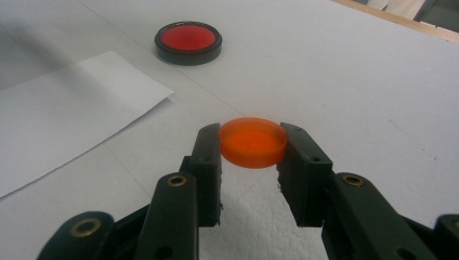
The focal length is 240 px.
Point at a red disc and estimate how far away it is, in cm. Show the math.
Position in the image: (186, 37)
Endpoints: (161, 37), (214, 37)
Span in pixels = 214 - 161 = 53 px
Physical span ~ 5.4 cm
Depth = focal length * physical span / span in pixels = 240 * 5.4 / 53 = 24.5 cm
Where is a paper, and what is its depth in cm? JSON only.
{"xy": [66, 111], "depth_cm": 17.9}
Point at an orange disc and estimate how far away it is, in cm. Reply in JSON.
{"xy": [252, 137], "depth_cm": 8.8}
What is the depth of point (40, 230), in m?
0.122
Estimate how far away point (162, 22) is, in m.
0.285
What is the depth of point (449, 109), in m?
0.209
